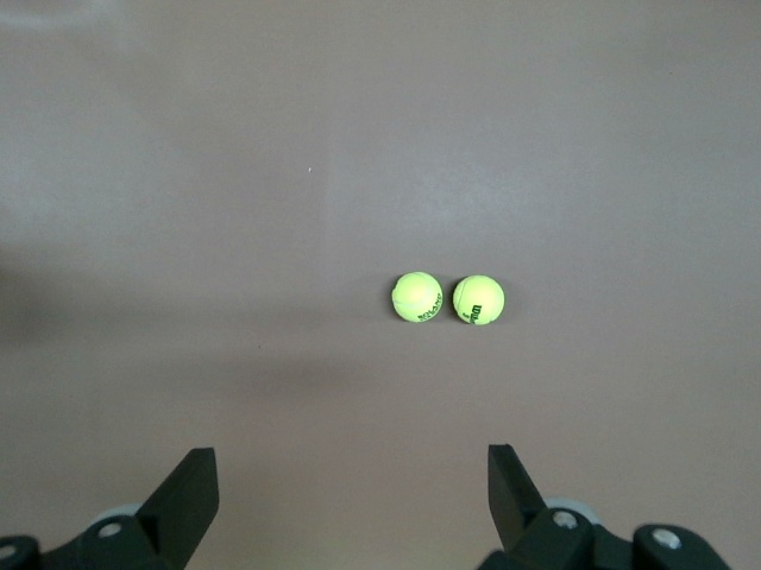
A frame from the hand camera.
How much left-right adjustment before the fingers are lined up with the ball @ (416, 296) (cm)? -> Right 5.7 cm.
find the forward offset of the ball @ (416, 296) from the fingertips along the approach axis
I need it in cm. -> 42.9 cm.
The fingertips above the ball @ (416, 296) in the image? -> No.
